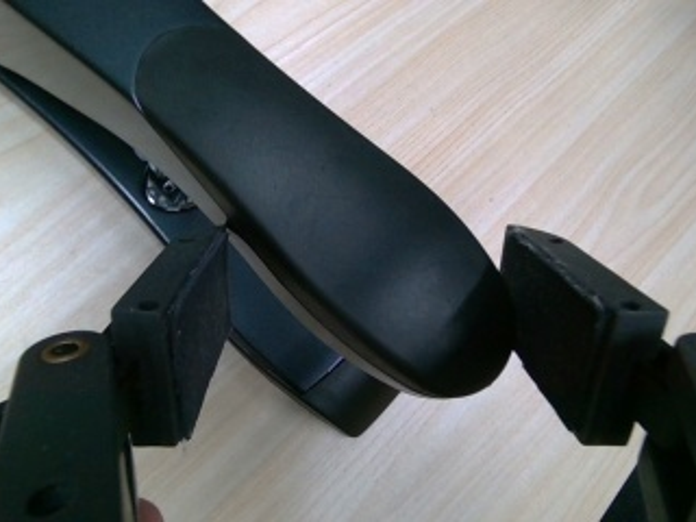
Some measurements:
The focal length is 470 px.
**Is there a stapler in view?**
Yes.

